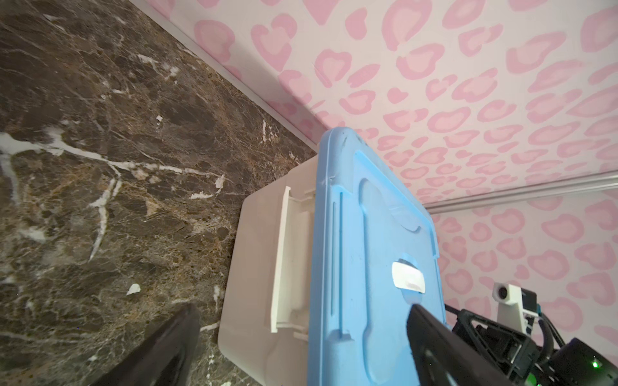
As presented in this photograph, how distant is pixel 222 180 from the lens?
0.299 meters

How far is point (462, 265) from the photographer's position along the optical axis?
2.254 feet

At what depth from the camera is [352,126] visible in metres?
0.468

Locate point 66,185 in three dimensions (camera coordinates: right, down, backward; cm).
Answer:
(-20.2, -0.6, -18.7)

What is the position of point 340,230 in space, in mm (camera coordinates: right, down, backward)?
(30, 27, -164)

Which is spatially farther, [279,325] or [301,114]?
[301,114]

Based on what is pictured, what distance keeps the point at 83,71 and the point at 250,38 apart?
0.206m

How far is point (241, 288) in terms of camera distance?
0.233m

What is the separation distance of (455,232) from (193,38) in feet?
2.829

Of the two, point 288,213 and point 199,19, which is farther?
point 199,19

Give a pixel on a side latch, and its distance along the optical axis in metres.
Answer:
(279, 261), 0.151 metres

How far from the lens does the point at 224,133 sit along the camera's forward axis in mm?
316

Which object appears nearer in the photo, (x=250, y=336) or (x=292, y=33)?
(x=250, y=336)

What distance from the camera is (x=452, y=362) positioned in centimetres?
6.6

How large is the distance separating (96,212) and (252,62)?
0.946ft

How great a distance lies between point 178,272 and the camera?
237mm

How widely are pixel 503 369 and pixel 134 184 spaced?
51.2 centimetres

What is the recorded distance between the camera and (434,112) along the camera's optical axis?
1.382 feet
